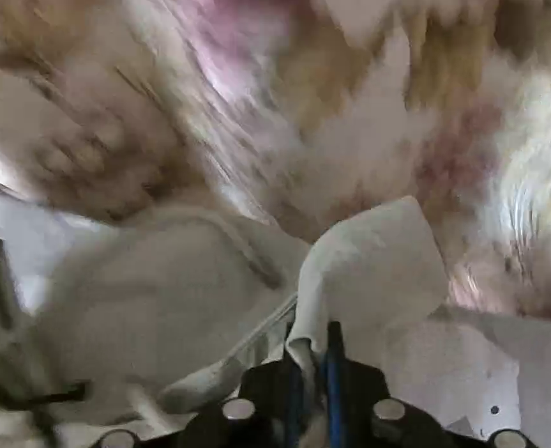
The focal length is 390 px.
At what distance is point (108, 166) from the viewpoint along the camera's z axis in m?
0.322

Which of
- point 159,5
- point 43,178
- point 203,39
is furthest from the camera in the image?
point 43,178

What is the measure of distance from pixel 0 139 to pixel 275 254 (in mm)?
242

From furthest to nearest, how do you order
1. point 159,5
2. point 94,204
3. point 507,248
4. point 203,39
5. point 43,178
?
point 94,204 → point 43,178 → point 507,248 → point 159,5 → point 203,39

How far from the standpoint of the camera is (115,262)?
0.662 feet

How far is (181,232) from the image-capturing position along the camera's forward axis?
0.200 metres

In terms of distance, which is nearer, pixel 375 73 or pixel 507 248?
pixel 375 73

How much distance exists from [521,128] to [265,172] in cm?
15.7

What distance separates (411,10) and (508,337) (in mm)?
168

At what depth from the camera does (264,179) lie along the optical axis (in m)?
0.227

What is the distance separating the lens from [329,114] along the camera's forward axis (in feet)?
0.564

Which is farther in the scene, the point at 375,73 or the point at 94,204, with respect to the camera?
the point at 94,204

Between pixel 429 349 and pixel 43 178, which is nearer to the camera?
pixel 429 349

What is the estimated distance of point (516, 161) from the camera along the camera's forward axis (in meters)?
0.218

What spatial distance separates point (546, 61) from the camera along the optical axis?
0.156m

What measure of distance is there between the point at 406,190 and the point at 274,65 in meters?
0.144

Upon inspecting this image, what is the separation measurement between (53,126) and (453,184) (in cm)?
30.9

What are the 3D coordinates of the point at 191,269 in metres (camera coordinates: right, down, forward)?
(-0.042, 0.022, 0.193)

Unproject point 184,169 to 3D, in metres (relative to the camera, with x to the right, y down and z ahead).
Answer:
(-0.086, -0.051, 0.360)

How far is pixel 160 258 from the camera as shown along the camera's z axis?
0.197m

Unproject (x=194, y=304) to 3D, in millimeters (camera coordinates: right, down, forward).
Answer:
(-40, 39, 185)

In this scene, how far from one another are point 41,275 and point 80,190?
0.326ft

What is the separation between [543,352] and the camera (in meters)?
0.166
